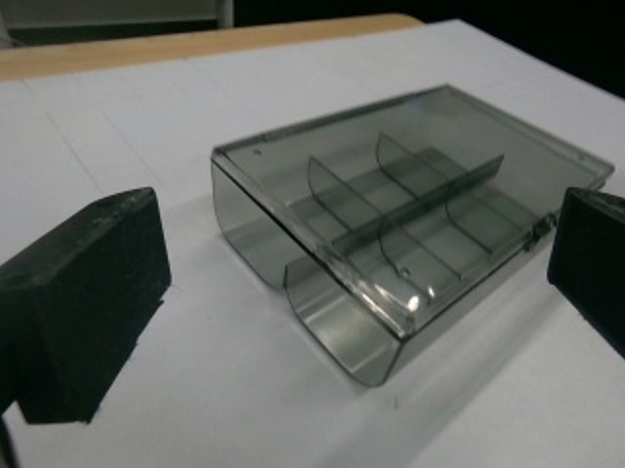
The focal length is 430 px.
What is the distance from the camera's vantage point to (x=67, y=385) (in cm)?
6.2

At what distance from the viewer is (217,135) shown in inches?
11.51

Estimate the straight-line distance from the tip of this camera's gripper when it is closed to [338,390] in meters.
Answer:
0.093

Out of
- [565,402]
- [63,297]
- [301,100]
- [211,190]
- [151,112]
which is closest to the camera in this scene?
[63,297]

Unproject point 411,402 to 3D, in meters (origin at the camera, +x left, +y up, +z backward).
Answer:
(-0.040, -0.069, -0.171)

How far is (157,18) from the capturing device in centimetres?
162.0

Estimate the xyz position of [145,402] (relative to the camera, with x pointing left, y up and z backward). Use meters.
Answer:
(0.061, -0.062, -0.159)

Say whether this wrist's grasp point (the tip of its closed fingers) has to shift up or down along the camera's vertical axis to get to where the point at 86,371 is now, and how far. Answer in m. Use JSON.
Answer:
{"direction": "down", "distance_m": 0.026}

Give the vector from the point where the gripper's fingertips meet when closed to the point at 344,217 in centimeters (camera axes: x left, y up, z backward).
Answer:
(-0.8, 0.5, -13.8)

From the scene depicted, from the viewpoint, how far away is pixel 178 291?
19.7 cm

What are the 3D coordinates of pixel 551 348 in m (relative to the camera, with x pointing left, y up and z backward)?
(-0.117, -0.056, -0.199)

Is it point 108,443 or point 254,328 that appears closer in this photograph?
point 108,443

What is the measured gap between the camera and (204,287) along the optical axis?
0.656 feet

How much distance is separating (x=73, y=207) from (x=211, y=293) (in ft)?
0.302

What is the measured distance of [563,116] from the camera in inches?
15.98

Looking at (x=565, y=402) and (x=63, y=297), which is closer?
(x=63, y=297)

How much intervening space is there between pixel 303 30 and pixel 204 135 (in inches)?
11.90

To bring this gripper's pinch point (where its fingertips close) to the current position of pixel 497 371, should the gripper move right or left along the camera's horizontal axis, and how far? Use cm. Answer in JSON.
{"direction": "right", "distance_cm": 7.2}

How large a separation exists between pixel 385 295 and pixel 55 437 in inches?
4.79

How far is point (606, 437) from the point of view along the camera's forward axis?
16.9 centimetres

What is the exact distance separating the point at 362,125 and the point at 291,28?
327mm

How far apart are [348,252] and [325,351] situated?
0.051 m

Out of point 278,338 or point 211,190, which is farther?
point 211,190

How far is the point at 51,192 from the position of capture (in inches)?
9.12

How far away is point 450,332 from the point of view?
19.8cm

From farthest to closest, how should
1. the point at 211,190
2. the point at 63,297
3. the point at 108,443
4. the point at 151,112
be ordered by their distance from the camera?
the point at 151,112 > the point at 211,190 > the point at 108,443 > the point at 63,297

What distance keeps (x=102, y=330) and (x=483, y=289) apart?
5.90 inches
